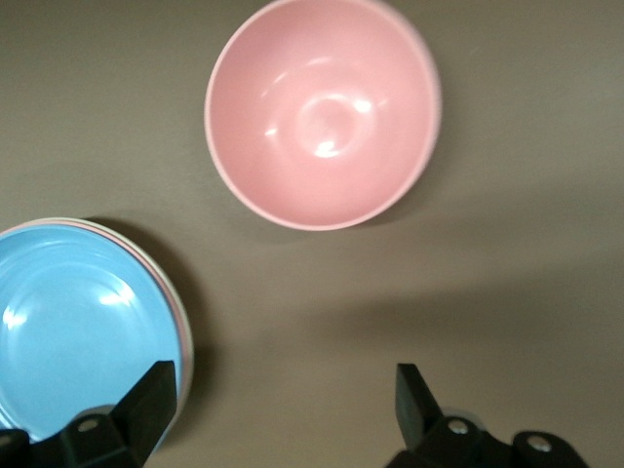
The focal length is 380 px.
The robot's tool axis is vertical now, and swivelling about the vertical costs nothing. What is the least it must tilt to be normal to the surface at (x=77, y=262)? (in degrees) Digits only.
18
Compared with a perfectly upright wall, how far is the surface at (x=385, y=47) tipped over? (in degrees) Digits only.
32
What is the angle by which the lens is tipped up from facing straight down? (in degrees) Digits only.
10
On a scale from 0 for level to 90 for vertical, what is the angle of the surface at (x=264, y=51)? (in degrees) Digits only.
54
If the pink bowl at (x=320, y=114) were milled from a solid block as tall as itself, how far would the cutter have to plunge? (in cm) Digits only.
4.3
